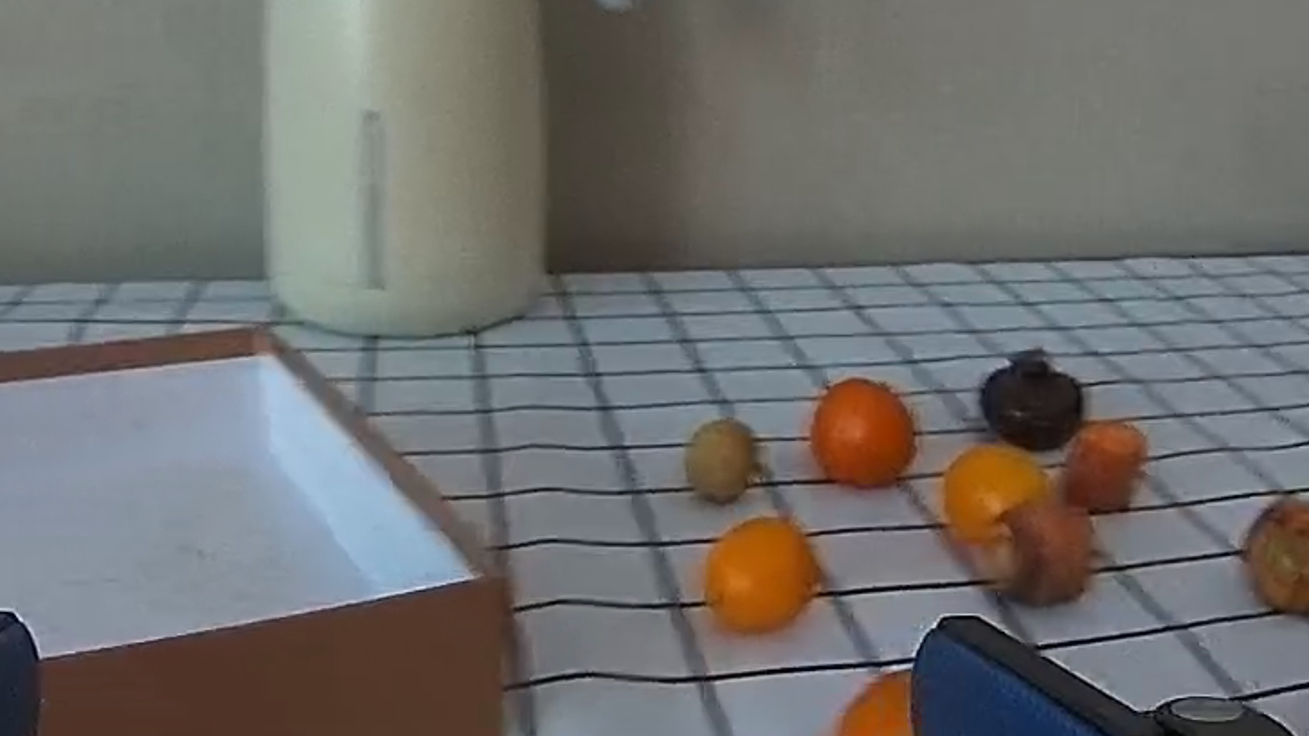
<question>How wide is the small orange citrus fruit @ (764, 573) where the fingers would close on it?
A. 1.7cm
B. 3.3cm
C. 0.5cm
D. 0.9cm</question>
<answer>B. 3.3cm</answer>
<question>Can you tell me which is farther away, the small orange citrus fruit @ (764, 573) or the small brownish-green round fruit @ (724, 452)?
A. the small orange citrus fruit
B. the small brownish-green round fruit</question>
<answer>B. the small brownish-green round fruit</answer>
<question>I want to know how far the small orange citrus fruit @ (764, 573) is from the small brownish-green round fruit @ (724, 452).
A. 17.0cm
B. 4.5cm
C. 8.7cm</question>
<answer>C. 8.7cm</answer>
